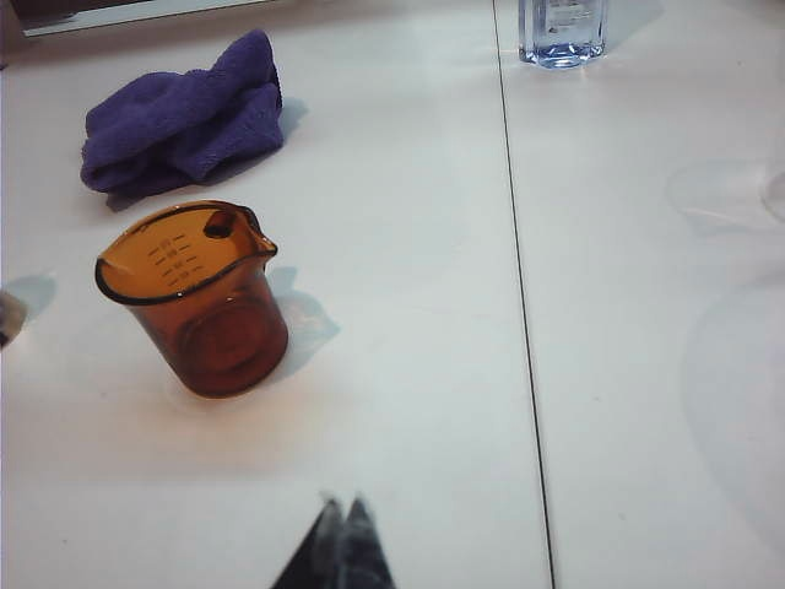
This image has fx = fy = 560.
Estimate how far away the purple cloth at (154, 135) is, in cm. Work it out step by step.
Real span ~ 13.2 cm
Edges: (82, 165), (278, 85)
Span in pixels = sqrt((278 - 82)**2 + (165 - 85)**2) = 212 px
Distance = focal length * real span / span in pixels = 560 * 13.2 / 212 = 34.9 cm
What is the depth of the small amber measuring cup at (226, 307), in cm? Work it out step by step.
Real span ~ 8.0 cm
Edges: (146, 217), (276, 363)
Span in pixels = sqrt((276 - 146)**2 + (363 - 217)**2) = 195 px
Distance = focal length * real span / span in pixels = 560 * 8.0 / 195 = 23.0 cm
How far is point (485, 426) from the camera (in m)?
0.206
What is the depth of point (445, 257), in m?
0.277
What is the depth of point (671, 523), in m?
0.172
